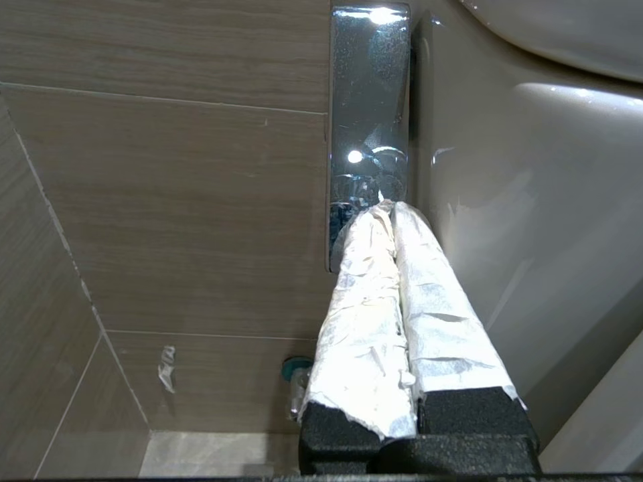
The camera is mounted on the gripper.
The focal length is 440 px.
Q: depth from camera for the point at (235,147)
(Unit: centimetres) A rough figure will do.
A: Roughly 37 cm
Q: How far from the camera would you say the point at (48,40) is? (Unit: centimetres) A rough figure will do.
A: Roughly 30 cm
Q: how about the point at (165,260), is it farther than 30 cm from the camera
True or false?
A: True
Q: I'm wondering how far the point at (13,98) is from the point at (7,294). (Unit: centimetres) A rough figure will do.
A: Roughly 19 cm
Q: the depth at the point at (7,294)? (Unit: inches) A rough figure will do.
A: Roughly 16 in
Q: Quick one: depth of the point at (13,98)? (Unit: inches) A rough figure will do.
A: Roughly 13 in
